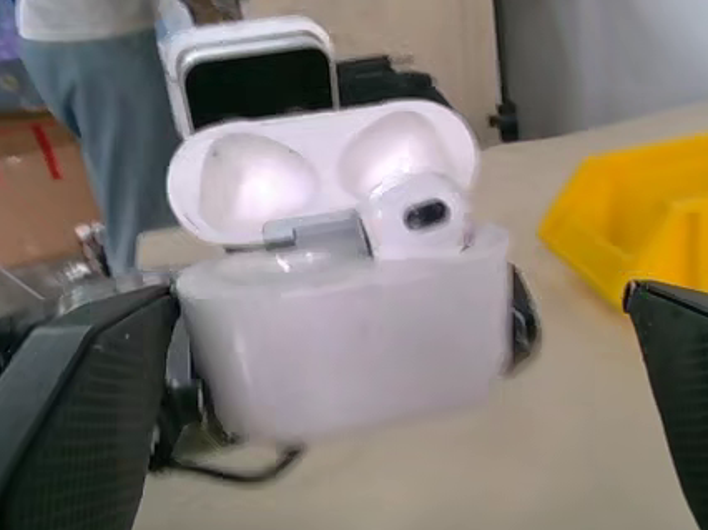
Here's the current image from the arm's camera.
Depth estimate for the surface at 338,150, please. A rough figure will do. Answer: About 12 centimetres.
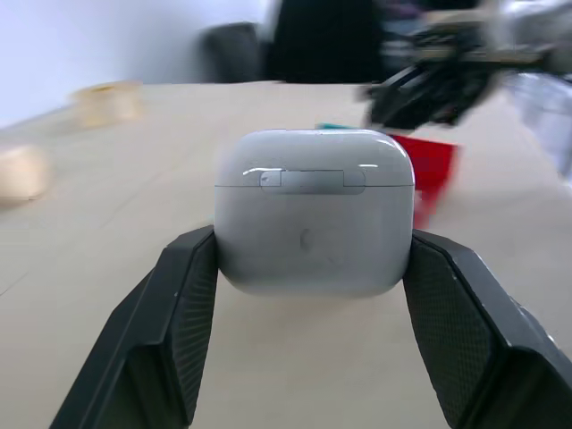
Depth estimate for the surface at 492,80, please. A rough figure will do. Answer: About 24 centimetres.
